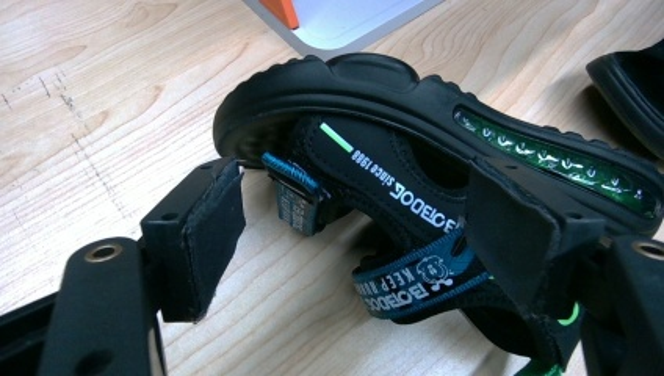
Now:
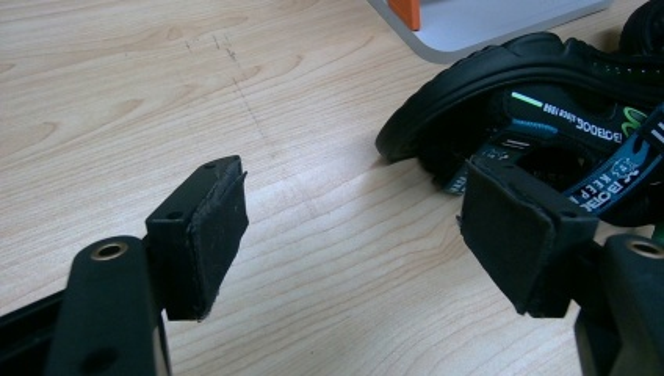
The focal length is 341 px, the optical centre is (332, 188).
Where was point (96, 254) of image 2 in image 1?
on the gripper
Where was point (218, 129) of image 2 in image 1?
[57, 210]
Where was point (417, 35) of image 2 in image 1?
[296, 33]
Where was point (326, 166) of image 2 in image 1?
hidden
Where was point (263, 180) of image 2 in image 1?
hidden
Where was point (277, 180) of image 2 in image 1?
hidden
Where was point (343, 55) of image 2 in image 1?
[213, 75]
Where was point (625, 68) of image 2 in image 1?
moved
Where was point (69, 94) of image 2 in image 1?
out of view
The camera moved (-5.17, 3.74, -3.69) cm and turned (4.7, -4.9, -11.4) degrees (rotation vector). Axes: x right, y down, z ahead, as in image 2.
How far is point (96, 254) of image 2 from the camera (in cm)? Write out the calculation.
Same point in image 1: it moves with the camera, so can't triangulate
Depth: about 7.0 cm
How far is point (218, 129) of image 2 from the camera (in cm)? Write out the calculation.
Same point in image 1: (57, 210)
Lens distortion: small
Corrected for the turn = (57, 210) rotated by (-4.7, 4.9, 11.4) degrees = (100, 187)
Disparity in x = 100 - 218 = -118 px
Pixels from centre = 100 - 332 = -232 px
Depth = (focal length * move right - pixels from centre * move ahead) / disparity = (341 * (-5.17) - (-232) * (-3.69)) / (-118) = (-1762.97 - 856.08) / (-118) = -2619.05 / (-118) = 22.2 cm
